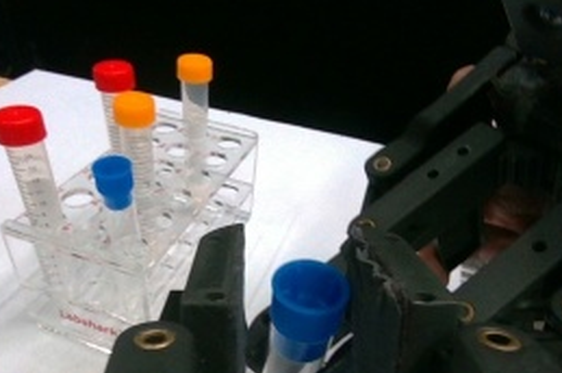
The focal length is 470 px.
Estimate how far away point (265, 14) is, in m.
0.871
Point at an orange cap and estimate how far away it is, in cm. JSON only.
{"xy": [133, 103], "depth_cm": 23.3}
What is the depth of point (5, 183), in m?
0.380
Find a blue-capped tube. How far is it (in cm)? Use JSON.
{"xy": [309, 285], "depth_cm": 10.3}
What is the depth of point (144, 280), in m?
0.219
